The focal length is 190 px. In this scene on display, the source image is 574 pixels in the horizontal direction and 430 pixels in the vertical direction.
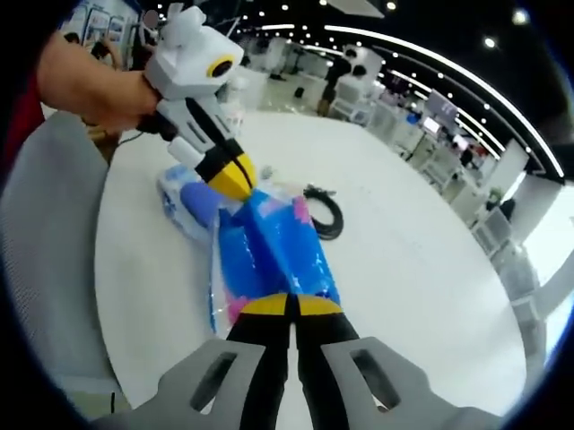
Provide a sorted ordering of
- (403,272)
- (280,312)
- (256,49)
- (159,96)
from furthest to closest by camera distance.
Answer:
(256,49) → (403,272) → (159,96) → (280,312)

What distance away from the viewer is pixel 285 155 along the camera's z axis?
0.486m

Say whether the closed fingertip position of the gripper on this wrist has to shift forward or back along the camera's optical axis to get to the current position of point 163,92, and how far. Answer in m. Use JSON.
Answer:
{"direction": "back", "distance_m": 0.022}

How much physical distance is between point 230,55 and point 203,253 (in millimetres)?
235

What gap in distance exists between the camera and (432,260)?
0.374 meters

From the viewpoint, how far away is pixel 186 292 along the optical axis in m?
0.191

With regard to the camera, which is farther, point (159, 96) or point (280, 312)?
point (159, 96)

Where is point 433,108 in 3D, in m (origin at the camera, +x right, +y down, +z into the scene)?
(2.297, -1.648, 2.086)

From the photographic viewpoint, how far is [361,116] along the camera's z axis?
8.699 feet

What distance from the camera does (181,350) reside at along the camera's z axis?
140mm

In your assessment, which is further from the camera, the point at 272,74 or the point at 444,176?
the point at 272,74

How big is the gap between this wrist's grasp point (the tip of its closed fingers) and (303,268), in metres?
0.023

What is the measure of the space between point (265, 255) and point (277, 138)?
0.474 metres

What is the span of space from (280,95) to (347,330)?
501.7 centimetres

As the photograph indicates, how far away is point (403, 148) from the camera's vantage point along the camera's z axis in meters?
2.940

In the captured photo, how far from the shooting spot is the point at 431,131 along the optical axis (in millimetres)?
2278

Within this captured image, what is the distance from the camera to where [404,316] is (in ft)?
0.811

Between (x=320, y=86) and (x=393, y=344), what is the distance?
15.487 ft

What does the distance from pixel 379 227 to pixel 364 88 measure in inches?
113.25

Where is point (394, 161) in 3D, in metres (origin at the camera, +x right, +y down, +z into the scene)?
(0.489, -0.234, 0.788)

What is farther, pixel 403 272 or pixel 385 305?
pixel 403 272

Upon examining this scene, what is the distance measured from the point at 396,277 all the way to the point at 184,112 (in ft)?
1.320

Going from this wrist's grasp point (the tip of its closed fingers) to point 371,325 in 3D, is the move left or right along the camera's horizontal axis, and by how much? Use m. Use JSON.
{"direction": "right", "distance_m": 0.108}

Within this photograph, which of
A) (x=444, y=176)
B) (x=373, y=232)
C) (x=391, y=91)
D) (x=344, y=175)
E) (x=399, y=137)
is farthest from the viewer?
(x=399, y=137)

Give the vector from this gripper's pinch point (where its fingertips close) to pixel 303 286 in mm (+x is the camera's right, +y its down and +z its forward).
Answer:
(-2, 3, 11)

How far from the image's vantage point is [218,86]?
0.153 meters

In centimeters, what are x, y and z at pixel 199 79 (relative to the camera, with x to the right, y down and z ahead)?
(-7.6, -11.0, 11.7)
